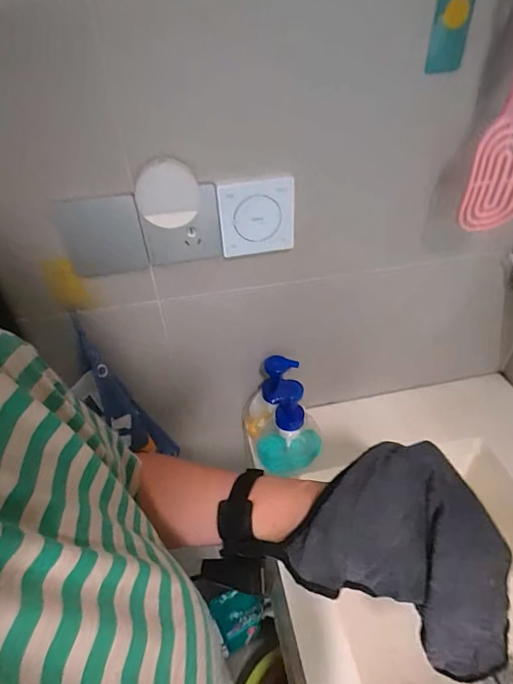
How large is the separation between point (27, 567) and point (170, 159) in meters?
0.376

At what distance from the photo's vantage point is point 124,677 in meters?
0.209

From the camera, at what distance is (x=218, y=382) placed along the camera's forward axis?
66.4cm

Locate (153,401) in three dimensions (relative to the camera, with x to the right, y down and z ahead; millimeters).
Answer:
(-165, 96, 651)

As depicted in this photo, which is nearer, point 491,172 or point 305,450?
point 491,172

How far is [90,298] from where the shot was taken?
51.2 cm

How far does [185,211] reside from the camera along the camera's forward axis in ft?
1.428

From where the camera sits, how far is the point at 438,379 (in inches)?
31.85

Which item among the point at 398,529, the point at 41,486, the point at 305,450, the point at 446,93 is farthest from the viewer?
the point at 305,450

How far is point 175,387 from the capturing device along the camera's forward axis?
25.71 inches

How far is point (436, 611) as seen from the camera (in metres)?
0.375

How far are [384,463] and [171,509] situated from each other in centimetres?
21.6

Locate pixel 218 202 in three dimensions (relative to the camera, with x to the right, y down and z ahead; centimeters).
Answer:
(-4.1, -15.3, 44.5)

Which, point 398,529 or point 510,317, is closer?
point 398,529

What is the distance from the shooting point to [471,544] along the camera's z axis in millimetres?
365

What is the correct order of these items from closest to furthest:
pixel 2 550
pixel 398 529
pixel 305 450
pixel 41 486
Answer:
pixel 2 550, pixel 41 486, pixel 398 529, pixel 305 450

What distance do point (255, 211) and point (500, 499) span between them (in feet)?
1.906

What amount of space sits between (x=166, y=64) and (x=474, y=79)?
392 mm

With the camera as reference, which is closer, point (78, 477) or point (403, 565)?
point (78, 477)

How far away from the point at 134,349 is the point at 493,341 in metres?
0.661

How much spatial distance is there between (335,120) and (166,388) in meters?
0.449

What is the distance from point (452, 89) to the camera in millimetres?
483

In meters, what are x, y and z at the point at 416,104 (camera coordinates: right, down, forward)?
(0.186, -0.277, 0.472)
